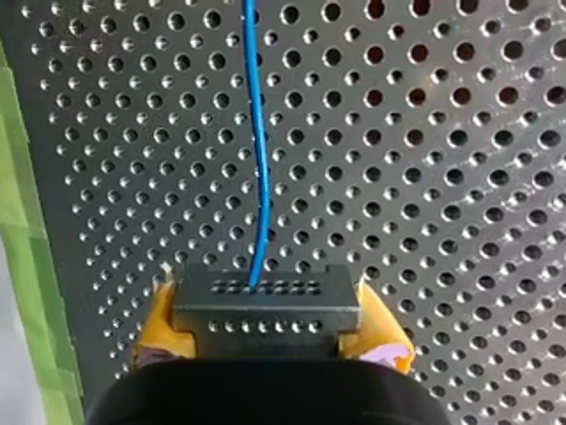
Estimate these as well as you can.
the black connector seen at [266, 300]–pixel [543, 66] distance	19.5cm
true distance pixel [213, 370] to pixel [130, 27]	24.6cm
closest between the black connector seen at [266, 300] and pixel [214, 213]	the black connector seen at [266, 300]
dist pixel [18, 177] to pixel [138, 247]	9.2cm
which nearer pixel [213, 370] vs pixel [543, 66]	pixel [213, 370]
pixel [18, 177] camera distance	34.6cm
